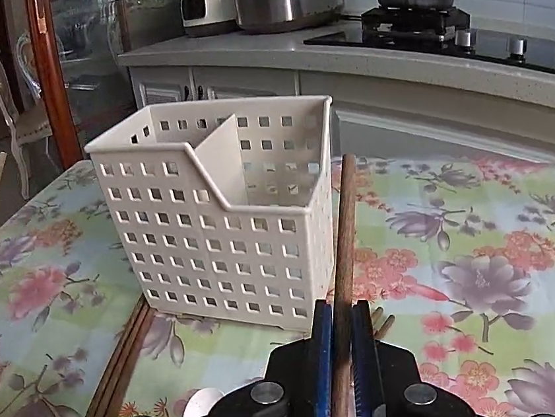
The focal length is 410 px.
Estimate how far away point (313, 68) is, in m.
0.78
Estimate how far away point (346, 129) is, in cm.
83.2
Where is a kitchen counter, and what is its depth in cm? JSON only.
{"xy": [466, 69], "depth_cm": 60.4}
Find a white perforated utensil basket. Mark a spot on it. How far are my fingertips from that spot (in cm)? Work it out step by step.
Where the fingertips would meet: pixel (339, 326), depth ≈ 12.9 cm
White perforated utensil basket: pixel (228, 208), depth ≈ 23.0 cm
Forward = object depth − fingertip depth = 23.0 − 12.9 = 10.1 cm
Right of the fingertips ≈ -6.3 cm
Down from the fingertips ≈ -4.0 cm
Straight-line distance = √(forward² + right² + down²) = √(10.1² + (-6.3)² + (-4.0)²) = 12.6 cm
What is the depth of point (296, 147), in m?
0.29
